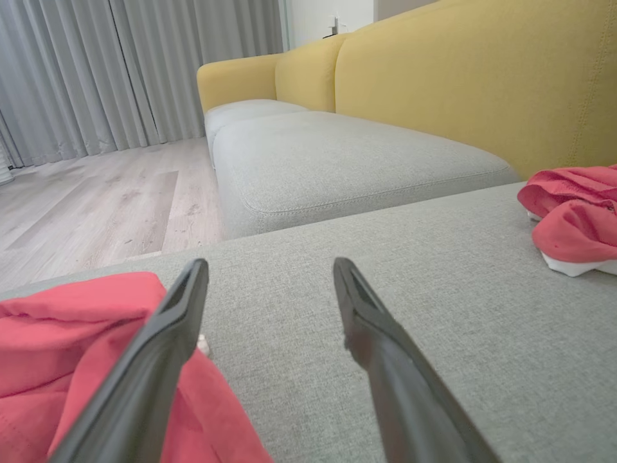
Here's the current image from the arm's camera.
- How far does the spot at pixel (15,161) lie from the point of view of this shot?
- 2.77 metres or so.
- Checking: how far is the spot at pixel (510,397) from my camera right now?
- Estimated at 0.16 metres.
- Is it the case that the spot at pixel (222,123) is closer to the camera than the spot at pixel (612,315)?
- No.
